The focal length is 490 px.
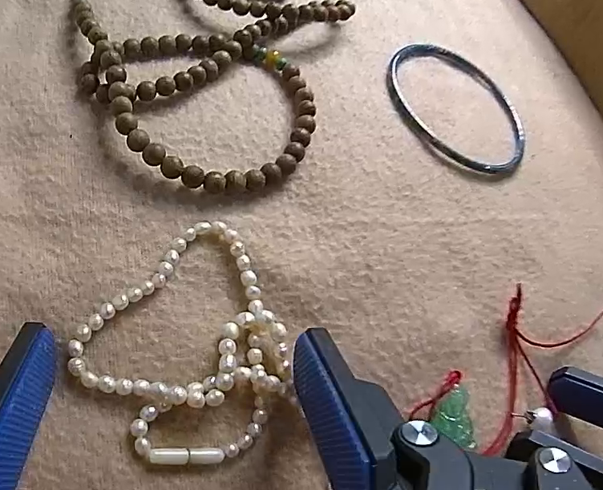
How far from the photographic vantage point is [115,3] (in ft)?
0.53

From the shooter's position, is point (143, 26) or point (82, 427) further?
point (143, 26)

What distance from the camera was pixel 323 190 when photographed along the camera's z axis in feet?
0.52

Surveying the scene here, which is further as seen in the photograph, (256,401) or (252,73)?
(252,73)

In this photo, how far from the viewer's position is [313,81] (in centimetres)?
17.7

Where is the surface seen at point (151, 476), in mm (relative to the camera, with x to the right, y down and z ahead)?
(-33, 57, 106)

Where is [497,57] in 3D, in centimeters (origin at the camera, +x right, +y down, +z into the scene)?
(11.0, -9.5, 23.8)

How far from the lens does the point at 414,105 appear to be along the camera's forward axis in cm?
19.1

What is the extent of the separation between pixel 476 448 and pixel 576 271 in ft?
0.30

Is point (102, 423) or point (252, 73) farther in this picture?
point (252, 73)

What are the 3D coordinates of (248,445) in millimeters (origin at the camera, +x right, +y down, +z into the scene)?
(-11, 50, 117)

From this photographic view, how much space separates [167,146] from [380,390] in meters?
0.09

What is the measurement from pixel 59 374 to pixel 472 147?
170 mm

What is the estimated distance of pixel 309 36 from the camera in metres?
0.19

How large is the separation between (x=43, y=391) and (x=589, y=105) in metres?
0.31

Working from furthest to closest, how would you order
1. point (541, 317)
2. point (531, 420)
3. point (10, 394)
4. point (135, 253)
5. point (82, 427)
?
point (541, 317) → point (531, 420) → point (135, 253) → point (82, 427) → point (10, 394)

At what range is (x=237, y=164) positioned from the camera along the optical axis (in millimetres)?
150

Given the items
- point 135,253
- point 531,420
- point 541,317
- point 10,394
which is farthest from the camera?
point 541,317

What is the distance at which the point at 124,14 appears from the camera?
0.530 ft

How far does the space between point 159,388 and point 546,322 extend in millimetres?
140

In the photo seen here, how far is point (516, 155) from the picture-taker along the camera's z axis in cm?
20.0

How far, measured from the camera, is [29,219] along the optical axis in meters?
0.12
